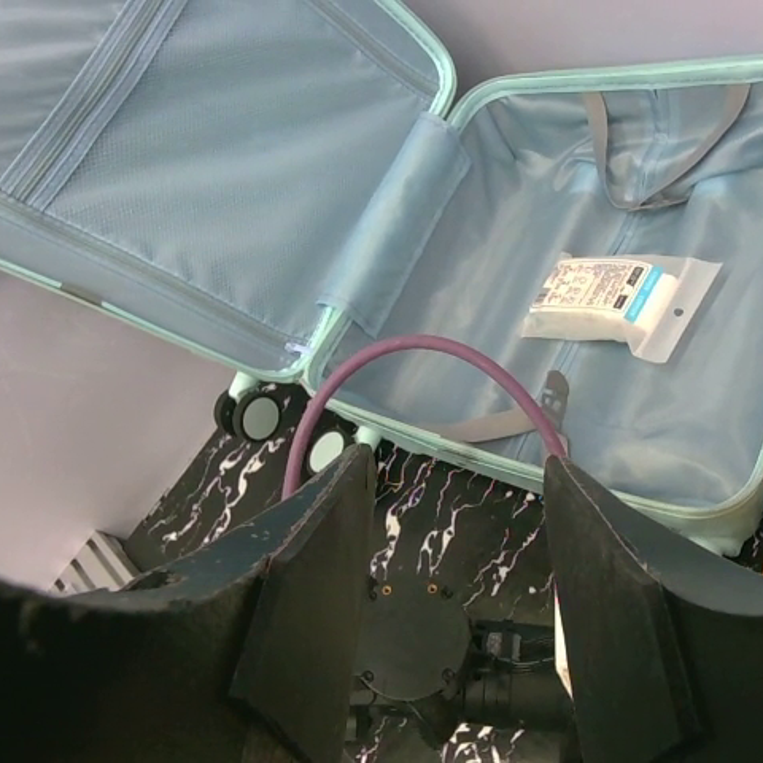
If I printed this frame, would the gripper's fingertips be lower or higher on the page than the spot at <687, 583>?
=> In the frame, the gripper's fingertips appear higher than the spot at <687, 583>.
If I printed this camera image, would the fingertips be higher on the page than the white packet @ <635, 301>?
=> No.
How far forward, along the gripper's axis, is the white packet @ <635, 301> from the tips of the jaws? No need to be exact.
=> I'd say 32 cm.
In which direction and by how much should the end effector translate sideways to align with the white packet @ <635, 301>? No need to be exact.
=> 15 cm right, approximately.
